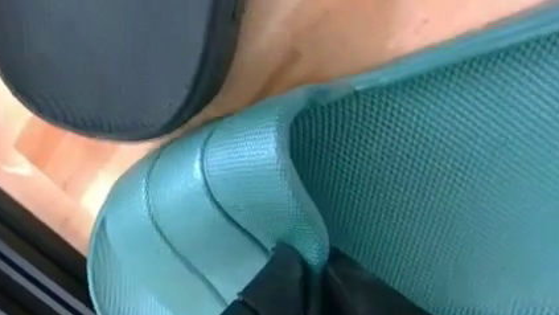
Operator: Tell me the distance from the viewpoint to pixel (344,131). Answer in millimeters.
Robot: The camera is 125mm from pixel (344,131).
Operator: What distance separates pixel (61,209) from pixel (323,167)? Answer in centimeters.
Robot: It comes to 13.9cm.
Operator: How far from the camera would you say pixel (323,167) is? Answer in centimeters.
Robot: It's 12.9cm away.
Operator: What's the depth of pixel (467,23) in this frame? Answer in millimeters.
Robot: About 122mm from the camera.
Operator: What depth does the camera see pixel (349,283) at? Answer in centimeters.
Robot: About 8.0cm from the camera.
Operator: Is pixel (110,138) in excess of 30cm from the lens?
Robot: nope
